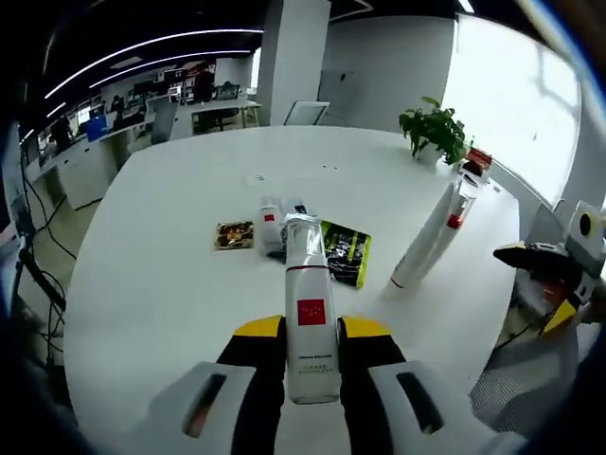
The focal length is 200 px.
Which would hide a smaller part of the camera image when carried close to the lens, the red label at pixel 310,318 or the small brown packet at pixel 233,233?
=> the red label
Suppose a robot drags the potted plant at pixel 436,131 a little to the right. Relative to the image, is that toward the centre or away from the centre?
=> away from the centre
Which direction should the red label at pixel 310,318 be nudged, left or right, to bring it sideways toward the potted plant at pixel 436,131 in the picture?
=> right
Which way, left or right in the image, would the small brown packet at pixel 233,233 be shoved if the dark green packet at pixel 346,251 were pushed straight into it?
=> left
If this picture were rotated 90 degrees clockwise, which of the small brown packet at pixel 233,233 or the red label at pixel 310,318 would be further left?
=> the red label
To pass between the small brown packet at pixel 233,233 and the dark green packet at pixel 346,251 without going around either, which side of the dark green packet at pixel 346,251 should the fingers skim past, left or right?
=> left
